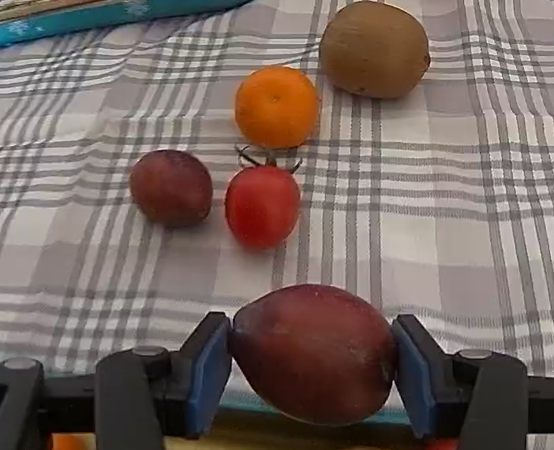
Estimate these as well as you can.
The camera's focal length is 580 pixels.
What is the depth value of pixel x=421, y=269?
It's roughly 25.1 cm from the lens.
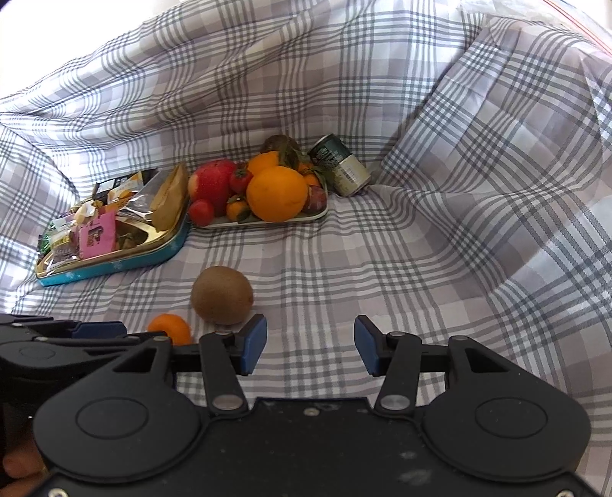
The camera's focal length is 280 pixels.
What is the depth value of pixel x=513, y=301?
It's roughly 20.7 cm from the lens.
